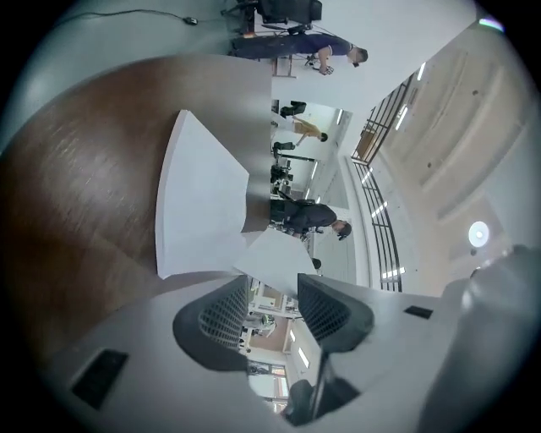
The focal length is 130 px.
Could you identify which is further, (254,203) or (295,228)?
(295,228)

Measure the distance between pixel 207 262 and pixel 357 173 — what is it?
14.388 ft

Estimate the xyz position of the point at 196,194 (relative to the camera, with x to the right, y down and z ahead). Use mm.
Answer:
(-108, -28, 166)

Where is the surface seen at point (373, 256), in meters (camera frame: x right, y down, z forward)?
(1.965, 0.822, 2.045)

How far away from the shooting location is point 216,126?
0.18m

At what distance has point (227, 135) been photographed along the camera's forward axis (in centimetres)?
22.4

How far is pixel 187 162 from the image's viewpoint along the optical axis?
137 millimetres

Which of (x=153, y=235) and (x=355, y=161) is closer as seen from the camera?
(x=153, y=235)

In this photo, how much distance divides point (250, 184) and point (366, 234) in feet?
9.37

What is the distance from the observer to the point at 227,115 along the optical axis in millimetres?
201

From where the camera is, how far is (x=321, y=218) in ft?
4.52

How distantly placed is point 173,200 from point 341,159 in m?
4.84

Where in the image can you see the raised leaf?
(273, 256)

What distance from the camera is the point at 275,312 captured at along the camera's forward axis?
1.78 meters

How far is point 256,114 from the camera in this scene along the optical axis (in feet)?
1.15

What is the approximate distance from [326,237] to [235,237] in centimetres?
477.0

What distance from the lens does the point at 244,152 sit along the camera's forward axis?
331 mm

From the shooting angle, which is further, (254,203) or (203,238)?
(254,203)
